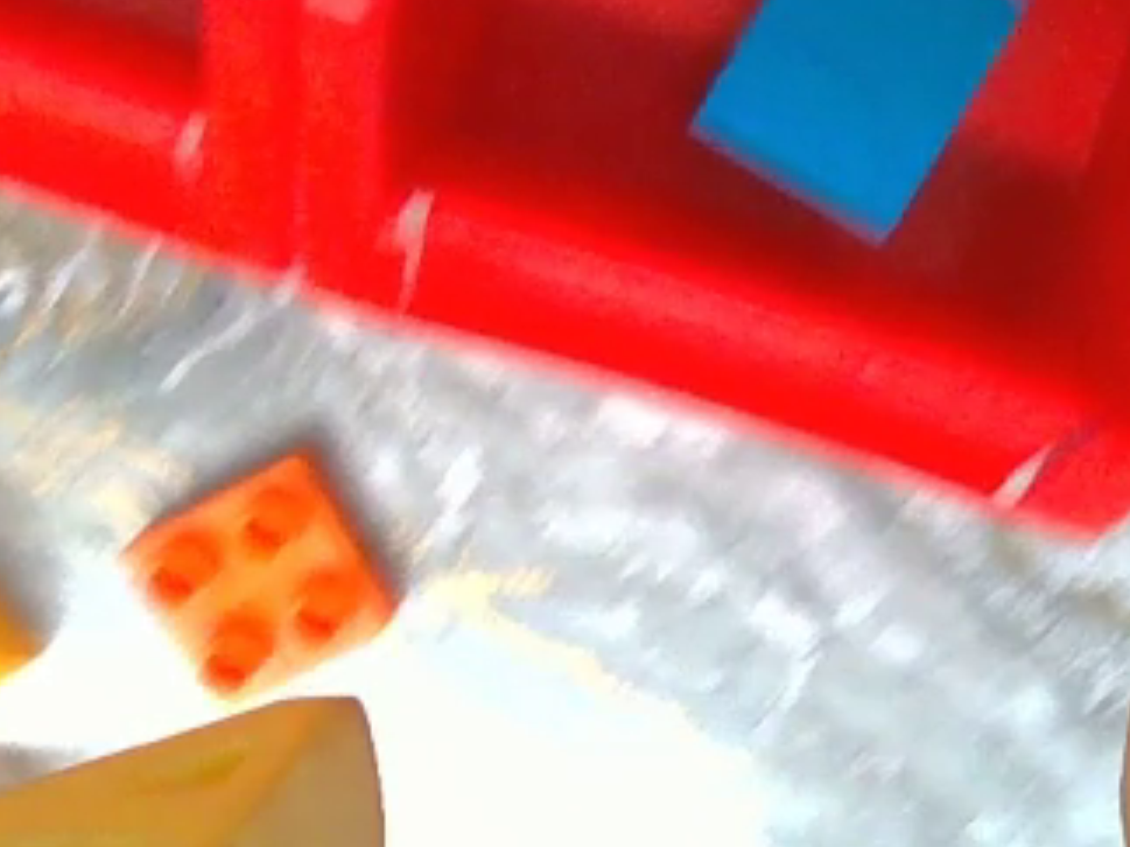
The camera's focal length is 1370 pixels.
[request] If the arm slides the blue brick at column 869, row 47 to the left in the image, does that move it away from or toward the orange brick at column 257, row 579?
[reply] toward
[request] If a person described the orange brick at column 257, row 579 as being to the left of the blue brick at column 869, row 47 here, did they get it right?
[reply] yes
